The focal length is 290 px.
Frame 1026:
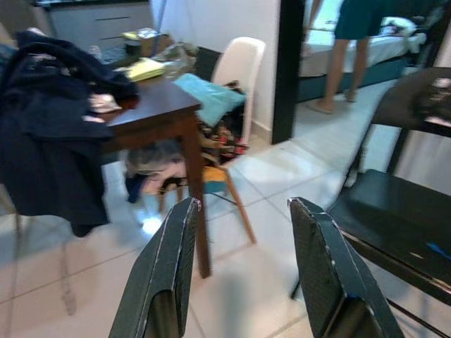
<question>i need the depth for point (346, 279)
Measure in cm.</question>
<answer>7.1 cm</answer>
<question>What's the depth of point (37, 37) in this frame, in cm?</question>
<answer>67.3 cm</answer>
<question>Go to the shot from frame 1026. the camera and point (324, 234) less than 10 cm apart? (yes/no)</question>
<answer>Yes</answer>
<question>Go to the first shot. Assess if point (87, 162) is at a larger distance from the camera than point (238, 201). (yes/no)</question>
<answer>No</answer>
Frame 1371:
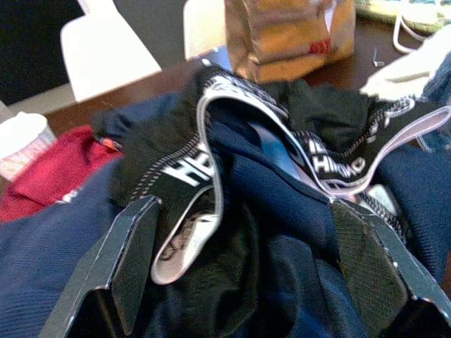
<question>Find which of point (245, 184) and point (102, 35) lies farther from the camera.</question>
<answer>Point (102, 35)</answer>
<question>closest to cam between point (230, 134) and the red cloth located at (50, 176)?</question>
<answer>Point (230, 134)</answer>
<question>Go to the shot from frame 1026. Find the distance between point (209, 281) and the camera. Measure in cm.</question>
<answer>114.9 cm</answer>
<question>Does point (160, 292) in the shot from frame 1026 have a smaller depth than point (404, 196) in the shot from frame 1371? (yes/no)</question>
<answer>Yes</answer>
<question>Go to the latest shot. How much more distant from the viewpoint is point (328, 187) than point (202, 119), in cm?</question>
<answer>3.1 cm</answer>
